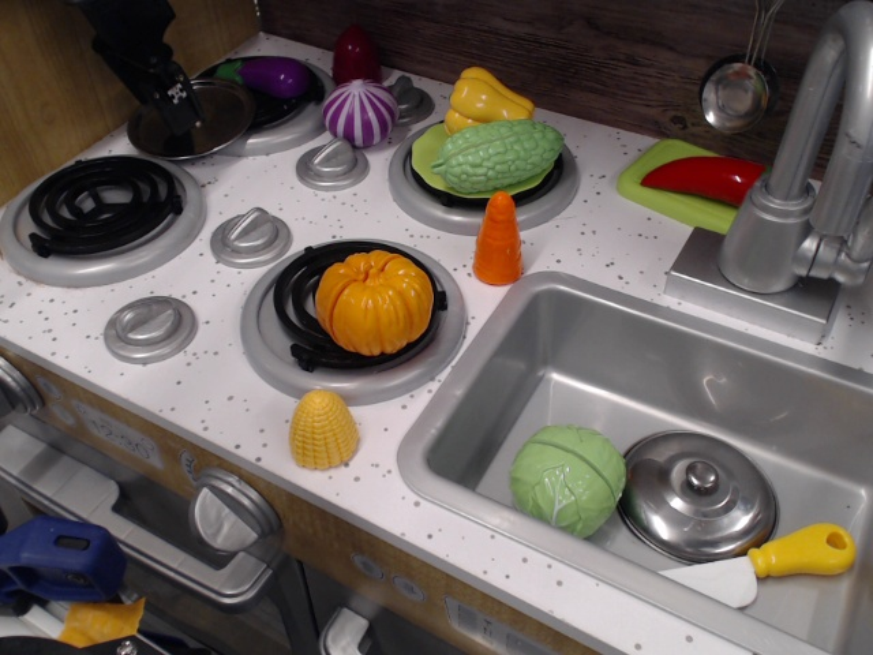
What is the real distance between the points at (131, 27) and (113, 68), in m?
0.062
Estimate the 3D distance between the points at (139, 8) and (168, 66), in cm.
4.4
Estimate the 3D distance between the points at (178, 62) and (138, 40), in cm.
2.8
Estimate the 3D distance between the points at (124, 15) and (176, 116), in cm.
6.9
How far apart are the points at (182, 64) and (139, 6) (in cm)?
4.2
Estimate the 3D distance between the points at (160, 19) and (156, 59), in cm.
3.6
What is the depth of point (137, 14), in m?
0.530
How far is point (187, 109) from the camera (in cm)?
57.2
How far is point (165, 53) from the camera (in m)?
0.526
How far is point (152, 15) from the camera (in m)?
0.537
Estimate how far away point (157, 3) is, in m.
0.535
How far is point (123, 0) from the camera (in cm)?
51.9
